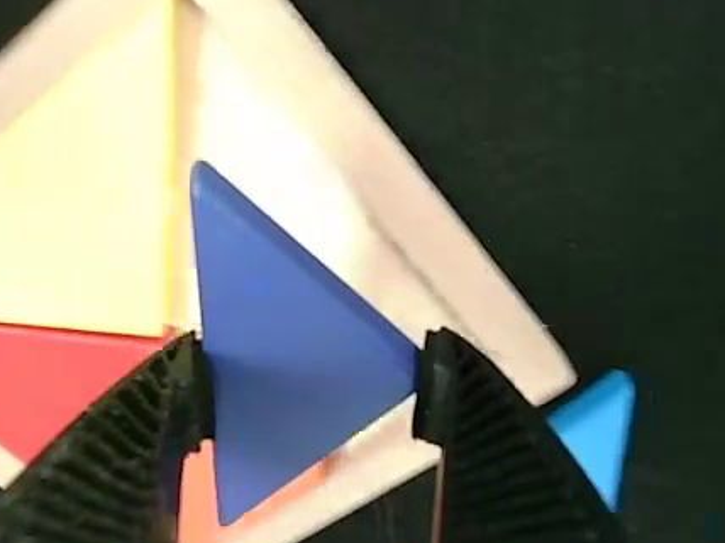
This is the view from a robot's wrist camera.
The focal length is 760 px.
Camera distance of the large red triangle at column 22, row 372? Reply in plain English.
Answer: The distance from the camera to the large red triangle at column 22, row 372 is 171 millimetres.
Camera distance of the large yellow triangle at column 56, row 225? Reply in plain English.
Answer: The distance from the camera to the large yellow triangle at column 56, row 225 is 155 millimetres.
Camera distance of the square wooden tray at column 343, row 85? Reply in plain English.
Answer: The distance from the camera to the square wooden tray at column 343, row 85 is 141 millimetres.
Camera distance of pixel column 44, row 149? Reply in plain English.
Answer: The distance from the camera to pixel column 44, row 149 is 148 millimetres.
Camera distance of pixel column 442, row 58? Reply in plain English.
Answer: The distance from the camera to pixel column 442, row 58 is 142 millimetres.
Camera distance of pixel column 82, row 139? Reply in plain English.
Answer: The distance from the camera to pixel column 82, row 139 is 147 millimetres.
